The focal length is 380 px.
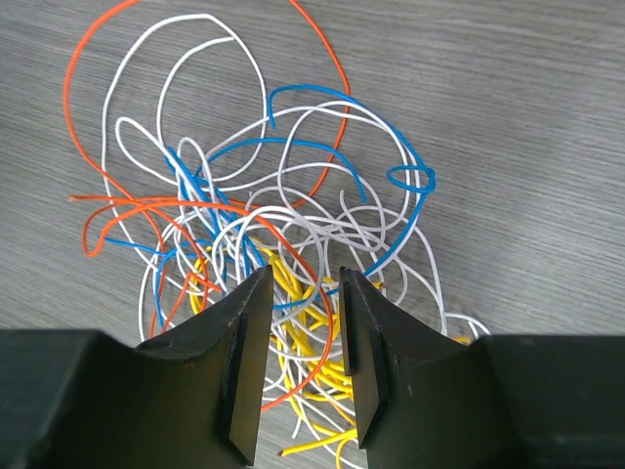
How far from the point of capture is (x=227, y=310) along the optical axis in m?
0.098

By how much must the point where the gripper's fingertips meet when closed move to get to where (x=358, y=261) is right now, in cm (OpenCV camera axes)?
(2.5, -0.4, 4.3)

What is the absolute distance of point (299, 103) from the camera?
203mm

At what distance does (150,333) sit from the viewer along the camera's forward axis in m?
0.248

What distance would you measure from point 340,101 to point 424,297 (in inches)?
4.32

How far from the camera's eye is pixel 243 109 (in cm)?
21.2

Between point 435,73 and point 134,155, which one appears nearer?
point 435,73

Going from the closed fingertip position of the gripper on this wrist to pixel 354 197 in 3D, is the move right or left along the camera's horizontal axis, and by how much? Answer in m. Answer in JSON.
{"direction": "right", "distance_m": 0.024}

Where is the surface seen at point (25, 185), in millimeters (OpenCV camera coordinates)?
(-204, -35, 268)

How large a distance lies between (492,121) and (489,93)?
1.3 centimetres

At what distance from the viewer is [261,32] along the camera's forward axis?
203 mm

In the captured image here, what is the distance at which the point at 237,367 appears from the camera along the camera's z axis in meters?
0.078

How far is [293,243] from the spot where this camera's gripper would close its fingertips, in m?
0.066

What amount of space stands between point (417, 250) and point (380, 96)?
0.080 meters

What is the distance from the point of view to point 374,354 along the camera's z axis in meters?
0.073

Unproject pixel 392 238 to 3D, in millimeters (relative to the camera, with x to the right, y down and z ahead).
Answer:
(40, 3, 198)

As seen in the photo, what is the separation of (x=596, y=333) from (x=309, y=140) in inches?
6.72

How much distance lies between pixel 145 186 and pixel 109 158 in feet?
0.103

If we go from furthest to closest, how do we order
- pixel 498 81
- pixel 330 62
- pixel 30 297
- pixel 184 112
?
1. pixel 30 297
2. pixel 184 112
3. pixel 330 62
4. pixel 498 81

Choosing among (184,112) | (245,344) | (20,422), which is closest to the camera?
(20,422)

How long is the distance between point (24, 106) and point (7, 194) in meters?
0.065

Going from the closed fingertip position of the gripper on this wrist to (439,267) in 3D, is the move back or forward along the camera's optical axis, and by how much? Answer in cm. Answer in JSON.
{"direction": "forward", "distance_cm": 4.4}

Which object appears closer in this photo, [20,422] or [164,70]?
[20,422]

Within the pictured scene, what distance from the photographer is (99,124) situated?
0.794ft

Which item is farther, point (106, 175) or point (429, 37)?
point (106, 175)

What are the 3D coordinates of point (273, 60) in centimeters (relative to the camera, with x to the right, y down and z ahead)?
(-2.1, -9.3, 20.3)

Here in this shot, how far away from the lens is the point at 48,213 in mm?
265
